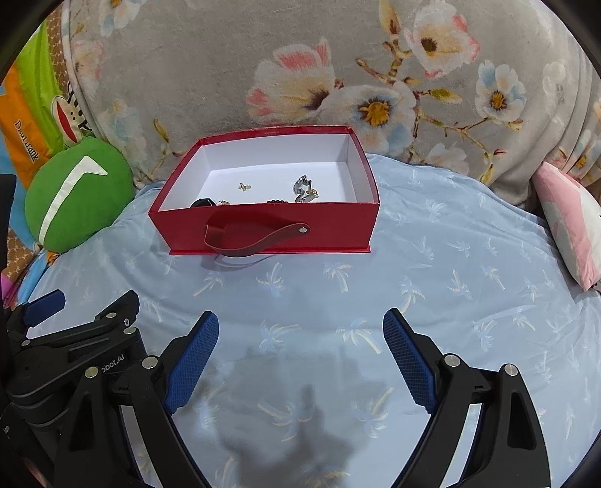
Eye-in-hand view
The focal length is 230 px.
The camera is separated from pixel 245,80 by 34.8 centimeters.
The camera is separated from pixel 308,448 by 14.9 centimeters.
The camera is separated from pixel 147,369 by 6.2 centimeters.
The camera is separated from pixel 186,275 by 31.1 centimeters.
